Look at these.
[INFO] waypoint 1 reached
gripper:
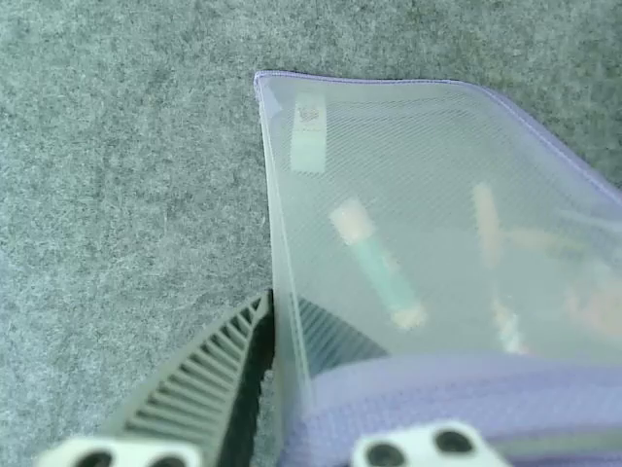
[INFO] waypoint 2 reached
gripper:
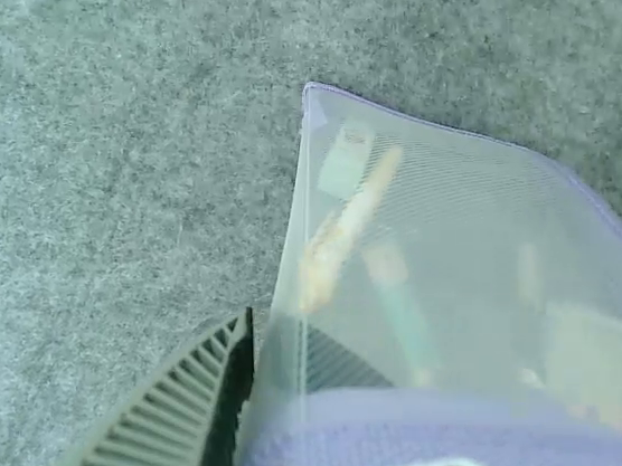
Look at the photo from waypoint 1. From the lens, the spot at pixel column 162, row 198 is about 241 millimeters away.
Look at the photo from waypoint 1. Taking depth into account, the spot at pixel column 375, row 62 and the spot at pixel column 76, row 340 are 226 millimeters apart.
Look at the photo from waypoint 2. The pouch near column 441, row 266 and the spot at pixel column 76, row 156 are 178 millimeters apart.
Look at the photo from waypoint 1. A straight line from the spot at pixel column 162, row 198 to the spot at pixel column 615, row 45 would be 281 millimeters long.
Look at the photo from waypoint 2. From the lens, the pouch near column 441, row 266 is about 240 millimeters away.
